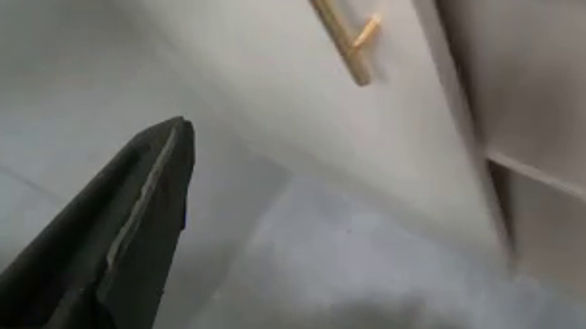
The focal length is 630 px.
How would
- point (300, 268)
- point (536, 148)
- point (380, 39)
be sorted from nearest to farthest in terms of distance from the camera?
1. point (380, 39)
2. point (536, 148)
3. point (300, 268)

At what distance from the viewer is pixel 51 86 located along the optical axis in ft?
2.23

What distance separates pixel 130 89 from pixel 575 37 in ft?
1.57

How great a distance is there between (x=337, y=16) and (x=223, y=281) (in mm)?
773

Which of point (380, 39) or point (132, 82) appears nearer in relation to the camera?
point (380, 39)

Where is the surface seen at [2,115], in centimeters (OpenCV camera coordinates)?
(-27.4, -4.8, 66.0)

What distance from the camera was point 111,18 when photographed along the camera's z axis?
687mm

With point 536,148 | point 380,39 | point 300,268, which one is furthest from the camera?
point 300,268

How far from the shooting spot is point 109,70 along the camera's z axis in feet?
2.35

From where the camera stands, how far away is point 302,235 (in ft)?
3.41

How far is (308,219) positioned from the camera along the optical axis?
1.04 m

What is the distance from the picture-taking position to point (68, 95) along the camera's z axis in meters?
0.70

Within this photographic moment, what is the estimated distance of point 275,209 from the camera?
1.06m

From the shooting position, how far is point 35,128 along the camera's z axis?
0.69m

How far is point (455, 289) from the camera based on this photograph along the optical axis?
880mm

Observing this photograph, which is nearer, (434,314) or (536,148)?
(536,148)

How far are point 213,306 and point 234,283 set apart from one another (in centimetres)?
5.0

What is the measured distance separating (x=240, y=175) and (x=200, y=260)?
0.15 meters

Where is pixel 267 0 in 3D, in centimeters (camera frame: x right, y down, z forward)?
(-1.5, -10.7, 42.1)

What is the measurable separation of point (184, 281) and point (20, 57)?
45.3 cm

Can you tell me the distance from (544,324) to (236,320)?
19.04 inches

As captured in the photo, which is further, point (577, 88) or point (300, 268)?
point (300, 268)

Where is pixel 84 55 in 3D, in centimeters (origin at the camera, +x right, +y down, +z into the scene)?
(-21.0, -11.3, 69.0)
